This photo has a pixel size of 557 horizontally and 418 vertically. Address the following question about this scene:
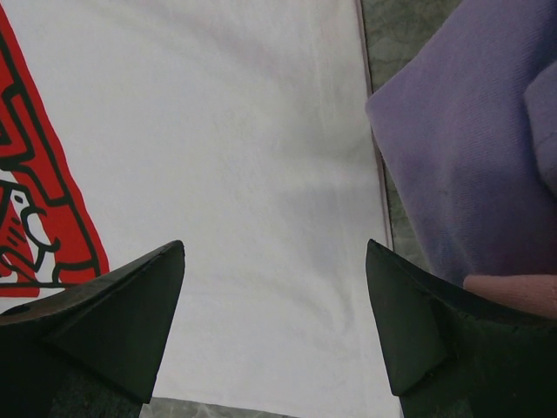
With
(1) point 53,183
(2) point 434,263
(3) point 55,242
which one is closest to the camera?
(2) point 434,263

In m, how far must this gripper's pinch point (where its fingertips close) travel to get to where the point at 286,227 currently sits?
0.074

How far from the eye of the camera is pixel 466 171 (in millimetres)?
105

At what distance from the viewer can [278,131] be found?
200 millimetres

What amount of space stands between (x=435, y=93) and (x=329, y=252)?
0.131 meters

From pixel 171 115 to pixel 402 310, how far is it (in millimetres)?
179

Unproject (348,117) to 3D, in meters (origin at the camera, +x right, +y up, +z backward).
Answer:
(0.034, 0.049, -0.186)

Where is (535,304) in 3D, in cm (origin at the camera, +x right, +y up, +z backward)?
(6.3, -2.4, -8.5)

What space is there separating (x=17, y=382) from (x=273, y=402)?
27.5 centimetres

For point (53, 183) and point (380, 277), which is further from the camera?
point (53, 183)

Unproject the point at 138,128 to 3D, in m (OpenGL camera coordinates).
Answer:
(-0.097, 0.052, -0.225)

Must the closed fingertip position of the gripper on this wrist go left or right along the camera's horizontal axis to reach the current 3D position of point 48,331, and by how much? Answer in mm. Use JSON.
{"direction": "left", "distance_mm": 40}

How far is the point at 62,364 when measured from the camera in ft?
0.226

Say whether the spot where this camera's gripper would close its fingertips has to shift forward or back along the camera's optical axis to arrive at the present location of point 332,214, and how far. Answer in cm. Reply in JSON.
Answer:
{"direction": "forward", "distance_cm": 6.2}

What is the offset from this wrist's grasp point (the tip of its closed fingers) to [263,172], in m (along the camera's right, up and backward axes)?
(-0.008, 0.040, -0.063)

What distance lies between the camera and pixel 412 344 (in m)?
0.092

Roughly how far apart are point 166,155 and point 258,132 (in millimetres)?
68

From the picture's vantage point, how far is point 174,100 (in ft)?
0.688

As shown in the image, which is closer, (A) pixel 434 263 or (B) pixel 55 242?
(A) pixel 434 263

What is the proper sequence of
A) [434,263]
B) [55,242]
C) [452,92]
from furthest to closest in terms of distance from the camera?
1. [55,242]
2. [434,263]
3. [452,92]

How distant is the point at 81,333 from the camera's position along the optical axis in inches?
2.96

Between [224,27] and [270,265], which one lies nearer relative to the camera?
[224,27]

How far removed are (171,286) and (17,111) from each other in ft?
0.704

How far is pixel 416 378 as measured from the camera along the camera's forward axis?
90 millimetres

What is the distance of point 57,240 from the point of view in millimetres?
290

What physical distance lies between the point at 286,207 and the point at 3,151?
232mm

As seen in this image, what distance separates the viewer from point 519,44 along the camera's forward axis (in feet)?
0.279
